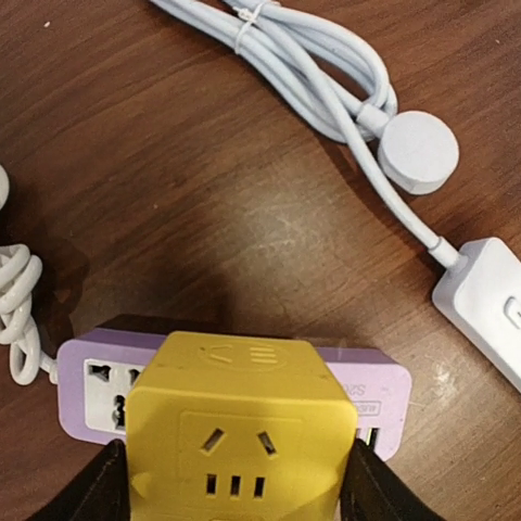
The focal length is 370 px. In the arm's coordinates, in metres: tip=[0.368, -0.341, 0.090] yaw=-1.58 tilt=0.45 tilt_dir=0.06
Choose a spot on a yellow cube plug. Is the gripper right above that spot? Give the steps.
Yellow cube plug: at (241, 426)
Going straight down, the gripper lands at: (234, 460)
Gap right in the image ≈ 0.002 m
Gap up in the image ≈ 0.016 m
Image right, in the arm's axes = (cos(yaw), sin(yaw)) = (cos(-1.58), sin(-1.58)) = (-0.009, -1.000)
Image up, in the arm's axes = (-sin(yaw), cos(yaw)) = (1.000, -0.009)
Move = gap right · image right + gap up · image up = 0.002 · (-0.009, -1.000) + 0.016 · (1.000, -0.009) = (0.016, -0.002) m
Goal = tip + move = (0.368, -0.341) + (0.016, -0.002) = (0.384, -0.343) m
Distance to move = √(0.016² + (-0.002)²) = 0.016 m
Lined up (within 0.02 m)? 0.016 < 0.02, so yes
